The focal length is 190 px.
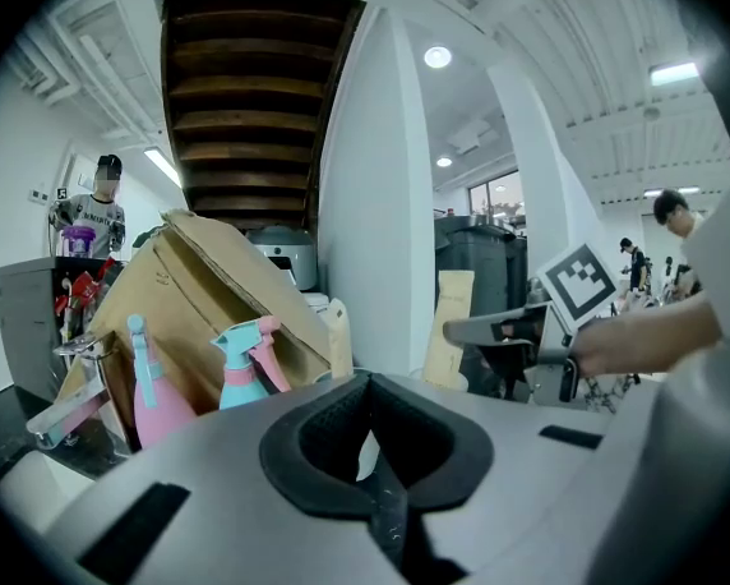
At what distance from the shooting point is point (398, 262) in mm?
626

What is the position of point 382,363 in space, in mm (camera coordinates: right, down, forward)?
(71, 298, 780)

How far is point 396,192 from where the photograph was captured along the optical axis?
0.610 metres

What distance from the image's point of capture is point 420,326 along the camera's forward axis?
0.590 m

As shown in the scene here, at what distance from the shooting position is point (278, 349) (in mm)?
222

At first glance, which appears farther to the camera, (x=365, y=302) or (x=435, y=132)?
(x=435, y=132)

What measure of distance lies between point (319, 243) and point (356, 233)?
127.1cm

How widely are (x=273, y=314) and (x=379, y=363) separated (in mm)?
690

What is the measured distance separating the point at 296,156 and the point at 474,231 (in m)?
1.537

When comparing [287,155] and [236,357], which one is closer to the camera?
[236,357]

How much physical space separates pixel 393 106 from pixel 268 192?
63.01 inches

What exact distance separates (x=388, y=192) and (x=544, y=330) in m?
0.669

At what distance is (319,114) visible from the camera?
1111 mm

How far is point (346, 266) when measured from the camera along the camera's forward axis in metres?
1.189

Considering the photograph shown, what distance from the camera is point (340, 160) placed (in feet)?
4.172

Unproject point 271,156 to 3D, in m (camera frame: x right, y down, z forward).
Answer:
(-0.792, -1.128, 1.304)

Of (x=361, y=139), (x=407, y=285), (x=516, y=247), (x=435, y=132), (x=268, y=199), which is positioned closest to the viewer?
(x=407, y=285)

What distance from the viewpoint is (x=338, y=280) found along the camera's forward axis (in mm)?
1374

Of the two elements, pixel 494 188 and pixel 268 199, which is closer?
pixel 268 199

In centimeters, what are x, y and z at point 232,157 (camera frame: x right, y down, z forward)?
(-109.4, -109.3, 119.1)

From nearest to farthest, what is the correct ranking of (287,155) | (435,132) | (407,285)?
(407,285), (287,155), (435,132)

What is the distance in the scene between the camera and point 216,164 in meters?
1.228

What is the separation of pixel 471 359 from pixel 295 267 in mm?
1077
